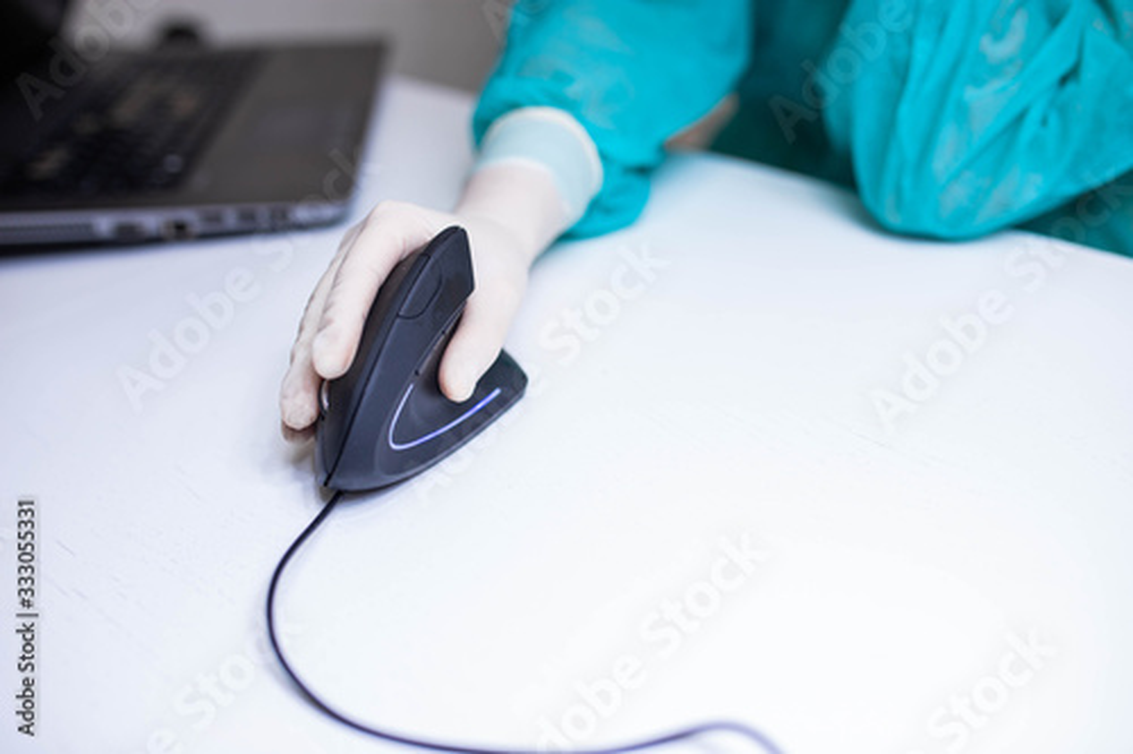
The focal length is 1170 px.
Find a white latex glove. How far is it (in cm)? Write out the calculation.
Pixel: (399, 232)
Opposite edges: (279, 397), (558, 191)
Size in the image = √((558 − 279)² + (397 − 191)²) = 347 px
Physical size ≈ 13.7 cm
Distance from the camera = focal length × physical size / size in the image = 1170 × 13.7 / 347 = 46.2 cm
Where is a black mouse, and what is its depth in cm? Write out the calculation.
Pixel: (404, 377)
Opposite edges: (361, 487), (467, 236)
Size in the image = √((467 − 361)² + (487 − 236)²) = 272 px
Physical size ≈ 9.9 cm
Distance from the camera = focal length × physical size / size in the image = 1170 × 9.9 / 272 = 42.6 cm
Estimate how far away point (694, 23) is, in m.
0.639
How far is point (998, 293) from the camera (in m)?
0.518
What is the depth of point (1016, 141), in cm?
53.1
